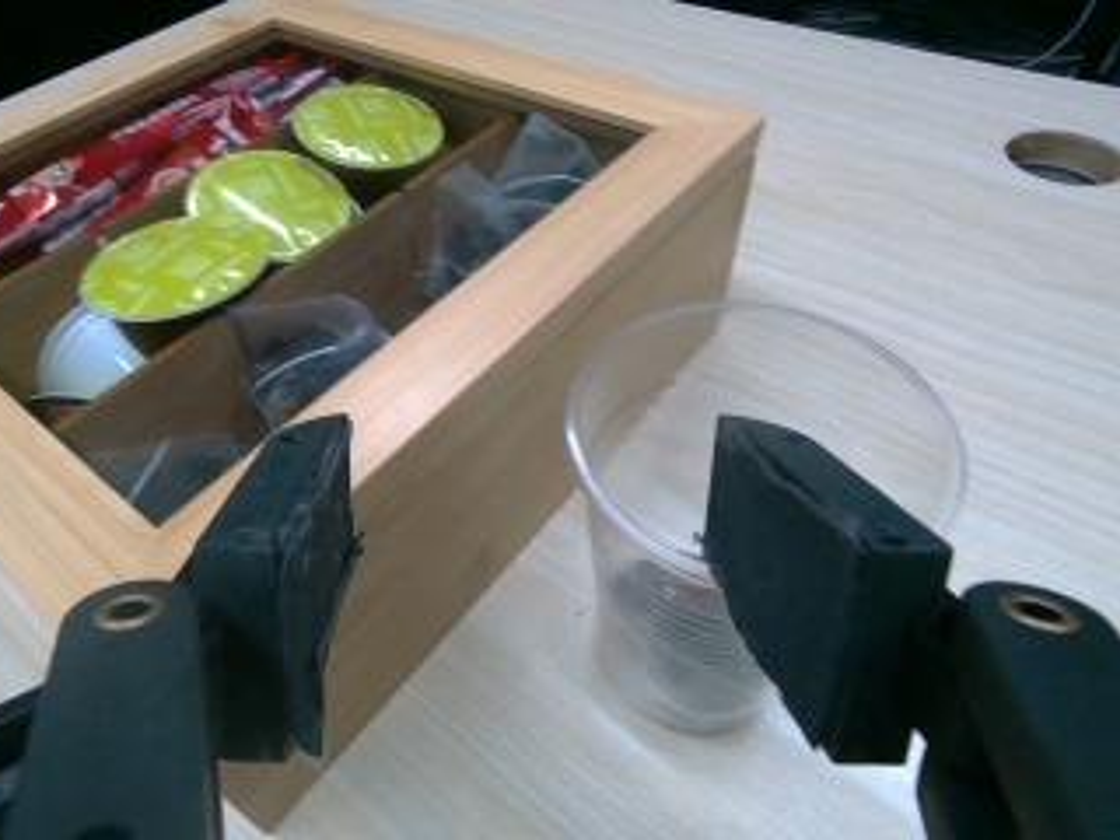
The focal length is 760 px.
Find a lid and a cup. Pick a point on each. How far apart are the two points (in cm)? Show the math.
Lid: pixel (365, 127), depth ~ 26.8 cm
Cup: pixel (768, 362), depth ~ 16.9 cm
Gap in the image plane ~ 13.6 cm
Depth gap = 26.8 - 16.9 = 9.9 cm
Straight-line distance = sqrt(gap in the image plane**2 + depth gap**2) = sqrt(13.6**2 + 9.9**2) = 16.8 cm
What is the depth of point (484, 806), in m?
0.187
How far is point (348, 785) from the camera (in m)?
0.193
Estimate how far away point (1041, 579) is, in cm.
21.5
